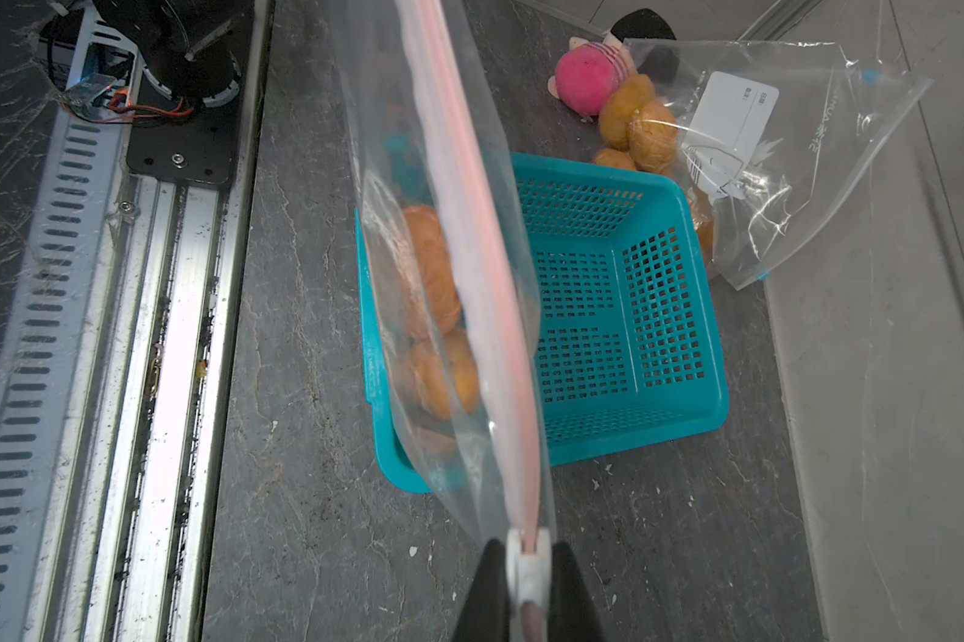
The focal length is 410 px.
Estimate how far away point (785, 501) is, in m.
0.58
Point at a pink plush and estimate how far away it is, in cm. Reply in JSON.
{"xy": [595, 66], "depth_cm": 51.1}
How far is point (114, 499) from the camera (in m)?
0.29
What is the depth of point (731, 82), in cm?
43.8
